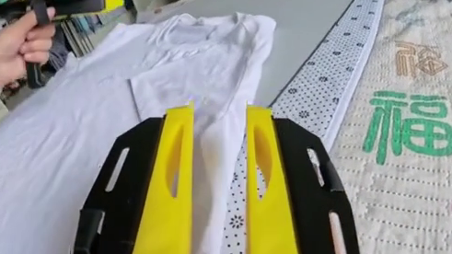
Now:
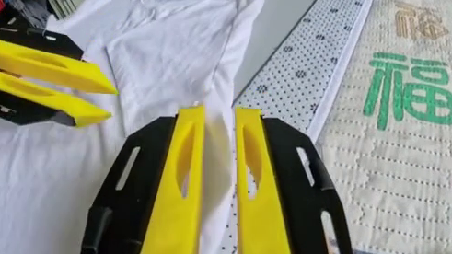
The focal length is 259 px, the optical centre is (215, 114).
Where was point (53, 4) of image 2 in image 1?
[72, 42]
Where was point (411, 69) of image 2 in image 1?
[410, 105]
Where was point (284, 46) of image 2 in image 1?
[289, 88]
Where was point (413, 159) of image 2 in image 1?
[412, 191]
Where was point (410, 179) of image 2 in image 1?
[408, 210]
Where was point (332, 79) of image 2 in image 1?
[334, 118]
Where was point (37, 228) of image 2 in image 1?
[47, 250]
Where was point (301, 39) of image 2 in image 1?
[305, 81]
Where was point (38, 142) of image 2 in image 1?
[53, 170]
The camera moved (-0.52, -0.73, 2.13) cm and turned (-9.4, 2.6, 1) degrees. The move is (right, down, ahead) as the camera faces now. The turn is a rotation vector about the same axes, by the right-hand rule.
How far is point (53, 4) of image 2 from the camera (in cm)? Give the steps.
Same point in image 1: (72, 42)
Lens distortion: too large to triangulate
Depth ≈ 210.9 cm
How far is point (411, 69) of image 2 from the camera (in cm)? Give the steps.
Same point in image 1: (410, 105)
Lens distortion: too large to triangulate
Depth ≈ 29.3 cm
